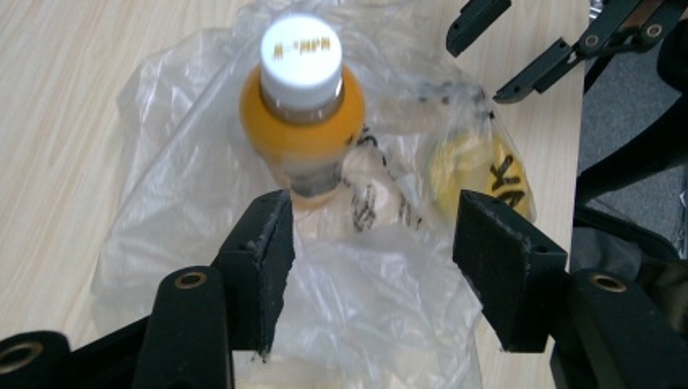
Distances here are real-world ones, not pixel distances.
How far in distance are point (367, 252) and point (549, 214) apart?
0.634 ft

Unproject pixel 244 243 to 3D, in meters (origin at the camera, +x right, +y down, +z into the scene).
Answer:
(-0.021, 0.010, 0.073)

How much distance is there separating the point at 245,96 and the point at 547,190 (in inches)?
10.77

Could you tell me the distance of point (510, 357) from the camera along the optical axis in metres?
0.274

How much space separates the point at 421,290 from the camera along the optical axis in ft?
0.654

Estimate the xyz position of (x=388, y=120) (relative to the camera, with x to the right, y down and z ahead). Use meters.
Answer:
(0.035, -0.059, 0.281)

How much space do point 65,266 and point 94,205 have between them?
4.8cm

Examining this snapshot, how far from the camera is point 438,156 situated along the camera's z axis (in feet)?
0.877

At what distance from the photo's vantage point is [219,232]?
17.5cm

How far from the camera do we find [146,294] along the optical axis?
16.5cm

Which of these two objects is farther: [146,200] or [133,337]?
[146,200]

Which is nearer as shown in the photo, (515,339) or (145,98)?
(515,339)

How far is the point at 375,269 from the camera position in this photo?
0.656ft

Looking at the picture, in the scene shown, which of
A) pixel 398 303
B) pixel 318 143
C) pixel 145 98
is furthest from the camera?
pixel 145 98

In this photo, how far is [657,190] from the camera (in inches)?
40.32

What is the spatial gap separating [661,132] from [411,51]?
30.7 cm

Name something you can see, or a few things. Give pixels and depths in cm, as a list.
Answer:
- bottle [301,104]: 13.2 cm

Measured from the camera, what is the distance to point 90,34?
0.292 m
